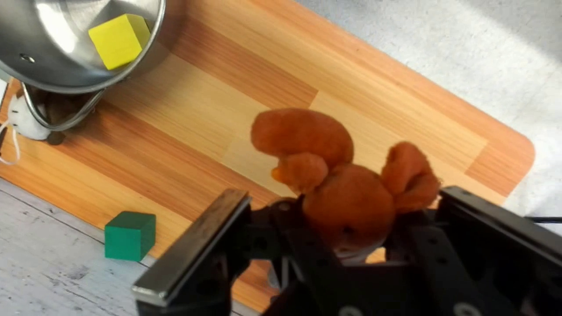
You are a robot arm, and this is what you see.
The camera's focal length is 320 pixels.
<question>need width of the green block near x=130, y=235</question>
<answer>0.042 meters, roughly.</answer>
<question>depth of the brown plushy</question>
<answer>About 0.124 meters from the camera.</answer>
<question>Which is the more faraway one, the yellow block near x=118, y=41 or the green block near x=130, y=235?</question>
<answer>The green block is the more distant one.</answer>
